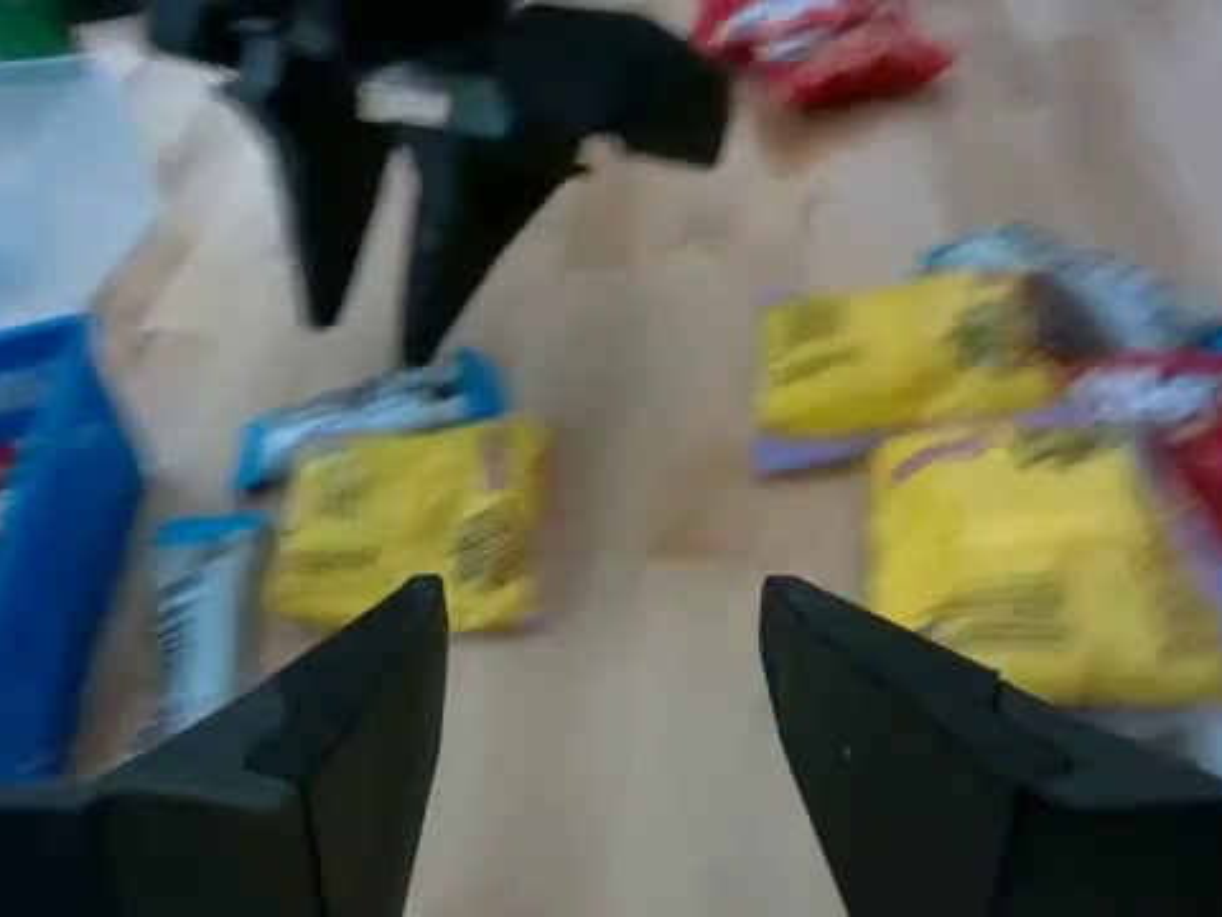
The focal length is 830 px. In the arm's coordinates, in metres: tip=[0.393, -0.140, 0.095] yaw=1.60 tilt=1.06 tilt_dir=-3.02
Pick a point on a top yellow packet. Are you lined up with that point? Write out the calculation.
Top yellow packet: at (912, 355)
Spot straight below the gripper: (651, 832)
Error right in the image ≈ 0.081 m
Error up in the image ≈ 0.109 m
Image right, in the arm's axes = (cos(yaw), sin(yaw)) = (cos(1.60), sin(1.60)) = (-0.029, 1.000)
Image up, in the arm's axes = (-sin(yaw), cos(yaw)) = (-1.000, -0.029)
Move = error right * image right + error up * image up = 0.081 * (-0.029, 1.000) + 0.109 * (-1.000, -0.029) = (-0.111, 0.078) m
Target = tip + move = (0.393, -0.140) + (-0.111, 0.078) = (0.282, -0.062) m
Distance to move = sqrt((-0.111)^2 + 0.078^2) = 0.136 m
Lined up (within 0.02 m)? 0.136 >= 0.02, so no
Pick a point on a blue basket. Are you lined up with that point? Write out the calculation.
Blue basket: at (6, 385)
Spot straight below the gripper: (651, 832)
Error right in the image ≈ -0.194 m
Error up in the image ≈ 0.135 m
Image right, in the arm's axes = (cos(yaw), sin(yaw)) = (cos(1.60), sin(1.60)) = (-0.029, 1.000)
Image up, in the arm's axes = (-sin(yaw), cos(yaw)) = (-1.000, -0.029)
Move = error right * image right + error up * image up = -0.194 * (-0.029, 1.000) + 0.135 * (-1.000, -0.029) = (-0.129, -0.198) m
Target = tip + move = (0.393, -0.140) + (-0.129, -0.198) = (0.264, -0.338) m
Distance to move = sqrt((-0.129)^2 + (-0.198)^2) = 0.236 m
Lined up (within 0.02 m)? 0.236 >= 0.02, so no
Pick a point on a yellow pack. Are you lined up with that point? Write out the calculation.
Yellow pack: at (408, 505)
Spot straight below the gripper: (651, 832)
Error right in the image ≈ -0.059 m
Error up in the image ≈ 0.084 m
Image right, in the arm's axes = (cos(yaw), sin(yaw)) = (cos(1.60), sin(1.60)) = (-0.029, 1.000)
Image up, in the arm's axes = (-sin(yaw), cos(yaw)) = (-1.000, -0.029)
Move = error right * image right + error up * image up = -0.059 * (-0.029, 1.000) + 0.084 * (-1.000, -0.029) = (-0.082, -0.061) m
Target = tip + move = (0.393, -0.140) + (-0.082, -0.061) = (0.311, -0.201) m
Distance to move = sqrt((-0.082)^2 + (-0.061)^2) = 0.102 m
Lined up (within 0.02 m)? 0.102 >= 0.02, so no
